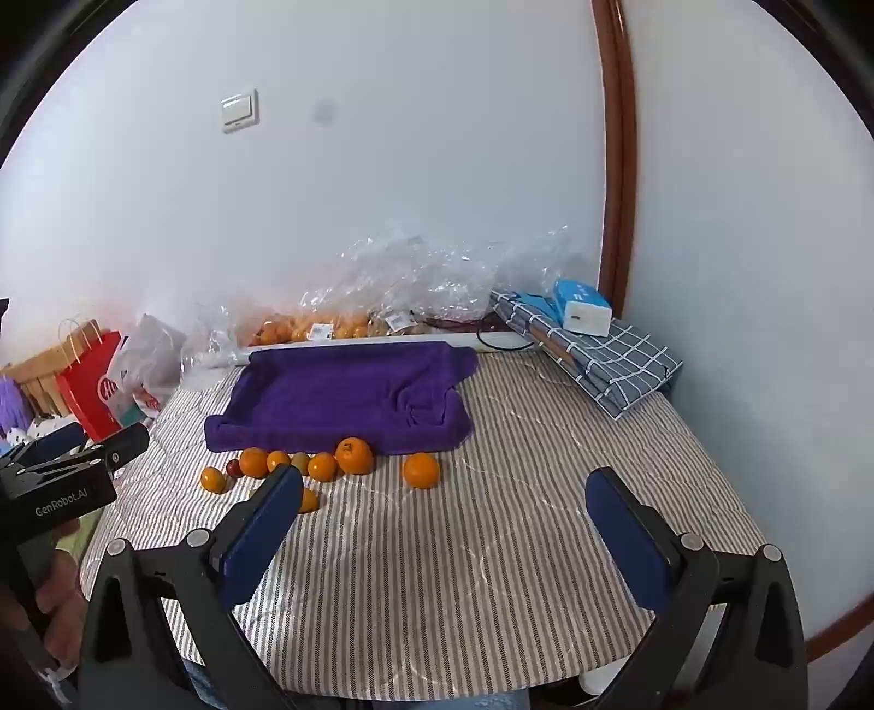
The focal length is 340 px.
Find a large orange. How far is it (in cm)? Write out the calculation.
Location: (353, 454)
Edges: (353, 437), (353, 474)
Apparent size = 474 - 437 = 37 px
Physical size ≈ 4.2 cm
Depth = focal length * physical size / apparent size = 340 * 4.2 / 37 = 38.6 cm
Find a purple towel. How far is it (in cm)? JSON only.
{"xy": [389, 395], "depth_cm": 47.6}
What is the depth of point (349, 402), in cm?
47.7
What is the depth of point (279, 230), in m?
0.60
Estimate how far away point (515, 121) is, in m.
0.53
